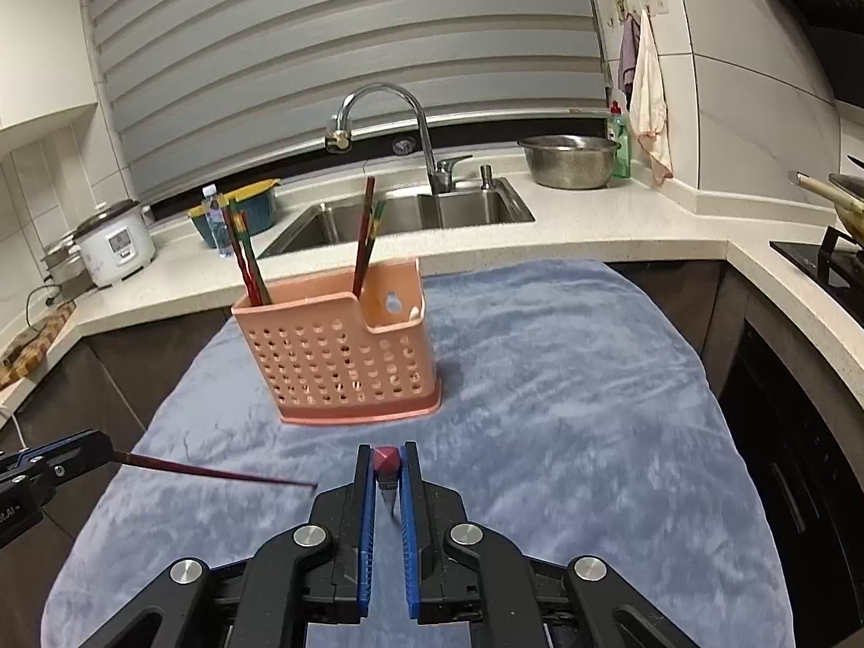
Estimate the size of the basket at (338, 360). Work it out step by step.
Actual span ≈ 16.1 cm
Opposite edges: (322, 273), (350, 424)
Span in pixels = sqrt((350 - 322)^2 + (424 - 273)^2) = 154 px
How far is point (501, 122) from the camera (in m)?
1.019
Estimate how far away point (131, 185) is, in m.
1.196
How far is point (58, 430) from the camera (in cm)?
74.5
